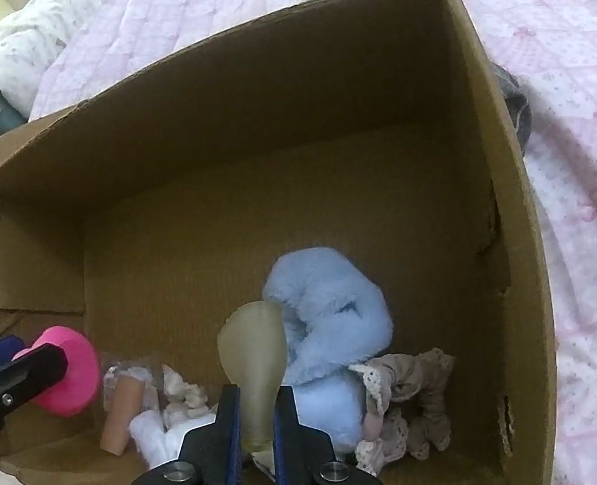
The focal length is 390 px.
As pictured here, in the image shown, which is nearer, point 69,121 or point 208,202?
point 69,121

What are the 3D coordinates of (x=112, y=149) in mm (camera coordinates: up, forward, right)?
(53, 187, -98)

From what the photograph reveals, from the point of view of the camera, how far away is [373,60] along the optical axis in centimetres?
14.3

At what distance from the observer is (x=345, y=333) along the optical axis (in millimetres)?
142

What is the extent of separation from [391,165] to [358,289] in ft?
0.26

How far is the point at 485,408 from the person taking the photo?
15.1 cm

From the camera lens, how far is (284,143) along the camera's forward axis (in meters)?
0.21

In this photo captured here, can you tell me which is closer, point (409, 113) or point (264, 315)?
point (264, 315)

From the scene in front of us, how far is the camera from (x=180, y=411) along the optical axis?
182 mm

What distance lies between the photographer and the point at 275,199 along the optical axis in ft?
0.71

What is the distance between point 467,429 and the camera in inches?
6.04

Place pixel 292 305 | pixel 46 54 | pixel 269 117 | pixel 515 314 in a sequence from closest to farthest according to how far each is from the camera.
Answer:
pixel 515 314 < pixel 292 305 < pixel 269 117 < pixel 46 54

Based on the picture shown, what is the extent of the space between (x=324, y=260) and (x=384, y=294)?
44mm

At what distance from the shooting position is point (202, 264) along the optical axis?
0.23 meters

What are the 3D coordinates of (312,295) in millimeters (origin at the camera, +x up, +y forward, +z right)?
(-21, 155, 6)

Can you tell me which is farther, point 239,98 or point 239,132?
point 239,132

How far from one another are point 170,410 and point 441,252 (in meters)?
0.16

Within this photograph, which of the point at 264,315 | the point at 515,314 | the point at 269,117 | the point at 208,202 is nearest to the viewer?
the point at 515,314

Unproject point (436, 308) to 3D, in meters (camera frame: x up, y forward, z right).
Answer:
(-0.030, 0.176, 0.067)

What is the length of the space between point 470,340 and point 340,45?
140 mm

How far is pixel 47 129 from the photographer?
0.15 metres

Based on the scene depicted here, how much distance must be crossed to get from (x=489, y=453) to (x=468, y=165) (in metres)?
0.13

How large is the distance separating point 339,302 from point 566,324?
13.3 cm
